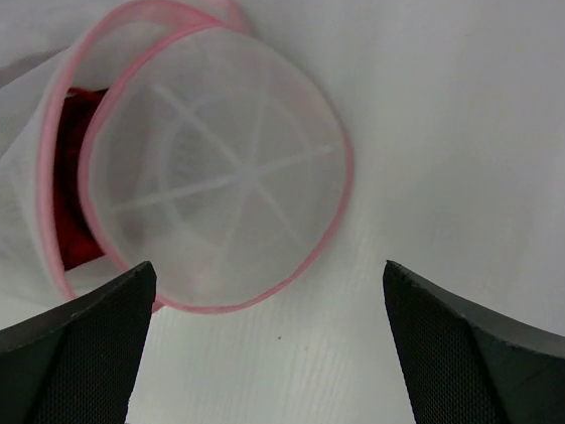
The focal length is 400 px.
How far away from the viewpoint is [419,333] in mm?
114

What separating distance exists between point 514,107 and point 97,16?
282 mm

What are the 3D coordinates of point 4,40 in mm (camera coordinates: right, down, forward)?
(-189, -117, 261)

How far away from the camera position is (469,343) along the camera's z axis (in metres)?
0.09

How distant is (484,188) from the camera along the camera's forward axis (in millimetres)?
261

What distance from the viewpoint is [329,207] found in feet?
0.87

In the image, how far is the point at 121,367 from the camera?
114mm

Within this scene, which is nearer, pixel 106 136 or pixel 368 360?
pixel 106 136

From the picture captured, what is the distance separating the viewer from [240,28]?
0.26m

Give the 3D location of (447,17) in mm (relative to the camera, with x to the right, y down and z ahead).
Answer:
(106, -125, 254)

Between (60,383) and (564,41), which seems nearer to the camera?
(60,383)

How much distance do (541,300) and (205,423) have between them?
0.809ft

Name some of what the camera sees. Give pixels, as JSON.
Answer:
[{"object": "bra", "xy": [71, 163]}]

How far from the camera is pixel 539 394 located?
6.3 cm

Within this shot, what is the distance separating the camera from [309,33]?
257 mm

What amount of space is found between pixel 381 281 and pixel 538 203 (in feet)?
0.37

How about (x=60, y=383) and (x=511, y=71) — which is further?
(x=511, y=71)

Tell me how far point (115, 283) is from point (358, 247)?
0.18 m
